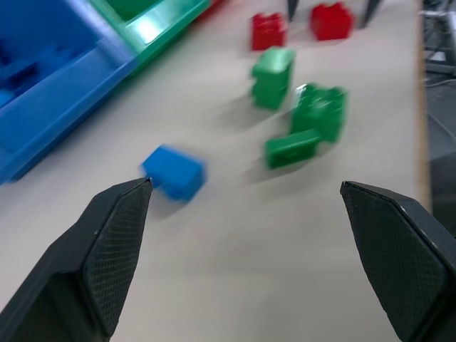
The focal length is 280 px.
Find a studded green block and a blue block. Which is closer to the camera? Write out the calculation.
Studded green block: pixel (273, 69), depth ~ 18.9 cm
Blue block: pixel (176, 172), depth ~ 15.5 cm
Comparison: 15.5 < 18.9
Answer: blue block
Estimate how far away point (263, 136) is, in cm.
18.2
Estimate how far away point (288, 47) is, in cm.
25.0
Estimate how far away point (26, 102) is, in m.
0.161
